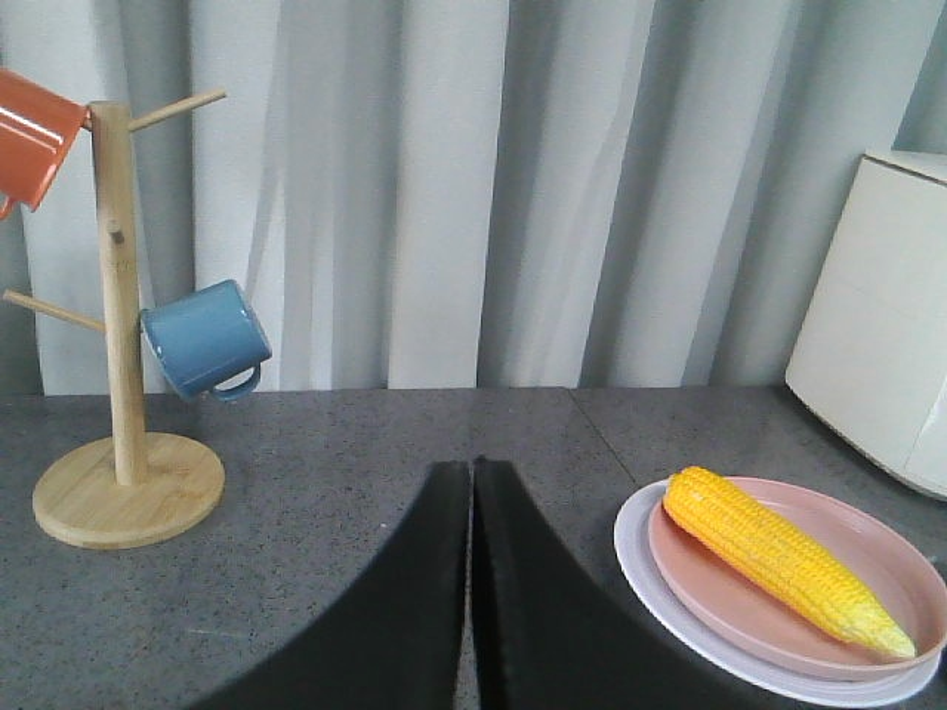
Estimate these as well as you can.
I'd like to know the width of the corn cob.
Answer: Roughly 2.0 inches.
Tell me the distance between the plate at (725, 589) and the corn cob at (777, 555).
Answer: About 1.8 inches.
